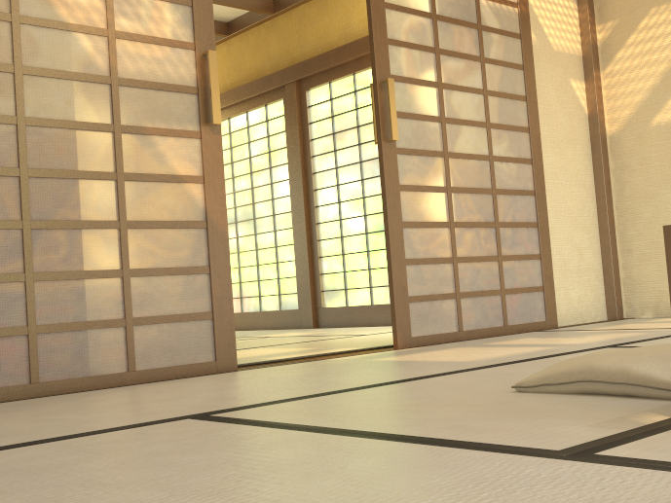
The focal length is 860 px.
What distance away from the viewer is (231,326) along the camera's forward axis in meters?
3.44

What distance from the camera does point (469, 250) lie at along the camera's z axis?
14.8 ft

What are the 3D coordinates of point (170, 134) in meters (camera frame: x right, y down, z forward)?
(-0.64, -0.45, 3.33)

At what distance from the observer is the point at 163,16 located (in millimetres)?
3358

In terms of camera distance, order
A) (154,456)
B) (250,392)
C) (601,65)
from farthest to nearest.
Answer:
(601,65), (250,392), (154,456)

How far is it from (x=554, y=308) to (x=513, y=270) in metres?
0.41

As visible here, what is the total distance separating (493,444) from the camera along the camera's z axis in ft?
4.80

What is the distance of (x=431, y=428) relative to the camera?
1665 millimetres

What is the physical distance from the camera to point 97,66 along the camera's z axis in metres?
3.14

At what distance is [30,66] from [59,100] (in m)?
0.15

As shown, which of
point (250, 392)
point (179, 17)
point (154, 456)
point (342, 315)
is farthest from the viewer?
point (342, 315)

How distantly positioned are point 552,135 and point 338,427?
12.9 feet

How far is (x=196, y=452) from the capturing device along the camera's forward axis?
155 centimetres

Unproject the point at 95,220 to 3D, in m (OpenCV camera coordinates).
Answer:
(-0.87, -0.11, 3.08)

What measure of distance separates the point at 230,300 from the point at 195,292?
16cm

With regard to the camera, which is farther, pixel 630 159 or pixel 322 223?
pixel 322 223

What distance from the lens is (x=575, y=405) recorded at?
6.09 ft

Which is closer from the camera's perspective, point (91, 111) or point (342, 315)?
point (91, 111)

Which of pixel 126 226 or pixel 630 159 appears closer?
pixel 126 226

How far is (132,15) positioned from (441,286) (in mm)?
2008

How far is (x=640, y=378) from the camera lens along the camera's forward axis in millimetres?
1894

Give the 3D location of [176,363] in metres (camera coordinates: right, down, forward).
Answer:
(-0.60, 0.43, 3.26)

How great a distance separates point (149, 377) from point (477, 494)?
87.8 inches
